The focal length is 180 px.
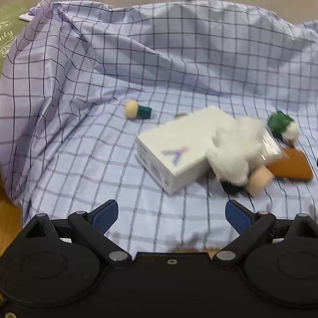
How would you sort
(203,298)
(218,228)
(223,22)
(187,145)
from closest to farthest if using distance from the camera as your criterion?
(203,298) → (218,228) → (187,145) → (223,22)

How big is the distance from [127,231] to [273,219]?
0.19 m

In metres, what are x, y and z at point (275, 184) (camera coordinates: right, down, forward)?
(0.199, 0.043, 0.264)

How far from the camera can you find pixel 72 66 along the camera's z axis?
36.7cm

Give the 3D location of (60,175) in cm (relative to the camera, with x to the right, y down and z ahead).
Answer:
(-17.1, 2.8, 28.2)

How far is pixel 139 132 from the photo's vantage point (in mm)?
355

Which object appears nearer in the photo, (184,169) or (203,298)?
(203,298)

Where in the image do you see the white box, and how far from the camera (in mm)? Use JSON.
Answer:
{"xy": [171, 157], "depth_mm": 241}

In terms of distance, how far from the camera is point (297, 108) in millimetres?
385

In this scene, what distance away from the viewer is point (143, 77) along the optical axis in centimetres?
42.7

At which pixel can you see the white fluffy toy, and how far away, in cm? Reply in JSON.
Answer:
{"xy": [236, 153], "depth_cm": 22.5}

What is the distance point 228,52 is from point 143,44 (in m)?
0.21

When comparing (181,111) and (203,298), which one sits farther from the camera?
(181,111)

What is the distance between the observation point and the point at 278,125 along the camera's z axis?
0.33 m

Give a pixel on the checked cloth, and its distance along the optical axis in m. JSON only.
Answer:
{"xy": [146, 73], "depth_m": 0.416}

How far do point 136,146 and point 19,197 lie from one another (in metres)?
0.25

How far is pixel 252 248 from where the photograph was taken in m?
0.06

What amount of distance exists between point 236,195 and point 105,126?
269mm

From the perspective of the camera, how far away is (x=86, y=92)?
387mm

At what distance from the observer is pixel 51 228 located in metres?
0.08
